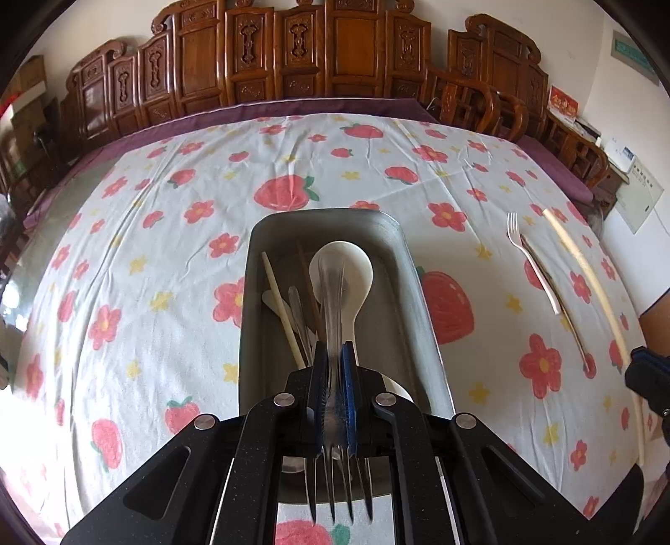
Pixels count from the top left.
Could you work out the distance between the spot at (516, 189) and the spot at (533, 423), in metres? 0.398 metres
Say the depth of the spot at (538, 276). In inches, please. 9.8 inches
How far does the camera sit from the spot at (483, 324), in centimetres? 21.5 centimetres
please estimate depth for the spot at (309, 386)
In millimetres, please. 90 millimetres
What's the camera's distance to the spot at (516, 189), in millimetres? 365 millimetres
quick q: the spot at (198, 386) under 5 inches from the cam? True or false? false
